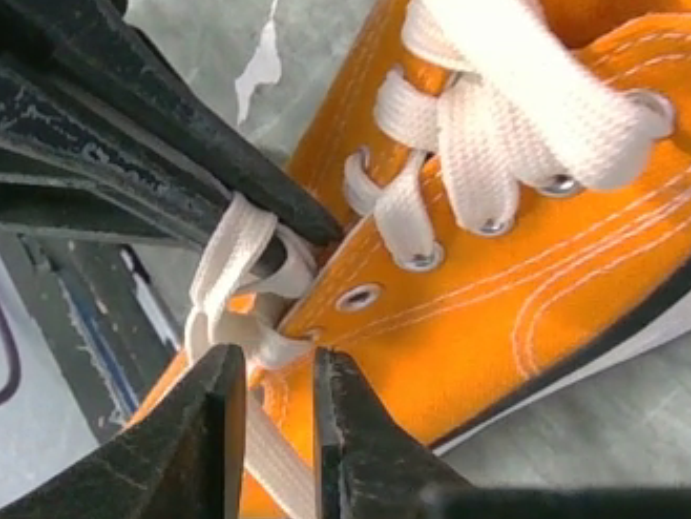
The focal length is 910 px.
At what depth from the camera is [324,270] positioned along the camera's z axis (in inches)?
6.65

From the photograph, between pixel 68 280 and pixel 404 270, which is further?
pixel 68 280

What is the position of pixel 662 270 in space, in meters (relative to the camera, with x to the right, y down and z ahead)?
(0.050, 0.002, 0.145)

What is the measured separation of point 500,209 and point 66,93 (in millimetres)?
74

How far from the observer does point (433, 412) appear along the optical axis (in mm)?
189

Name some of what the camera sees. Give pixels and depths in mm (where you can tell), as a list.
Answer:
- lace strand (248, 259)
- shoe (605, 175): 123 mm

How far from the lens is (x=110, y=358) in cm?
42.3

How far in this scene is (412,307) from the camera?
17.7cm

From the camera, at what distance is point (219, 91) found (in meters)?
0.301

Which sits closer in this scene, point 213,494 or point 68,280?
point 213,494

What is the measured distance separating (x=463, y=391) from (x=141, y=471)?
0.324 ft

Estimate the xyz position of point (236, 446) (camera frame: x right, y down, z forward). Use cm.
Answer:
(-1.6, 2.7, 13.3)

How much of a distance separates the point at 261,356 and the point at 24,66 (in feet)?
0.227

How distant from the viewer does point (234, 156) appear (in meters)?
0.156

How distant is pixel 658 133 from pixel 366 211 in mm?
58

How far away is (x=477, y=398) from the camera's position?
0.182m

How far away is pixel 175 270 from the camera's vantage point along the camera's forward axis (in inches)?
13.95

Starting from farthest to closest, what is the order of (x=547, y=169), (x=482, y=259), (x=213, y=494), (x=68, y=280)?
(x=68, y=280) > (x=482, y=259) > (x=547, y=169) > (x=213, y=494)
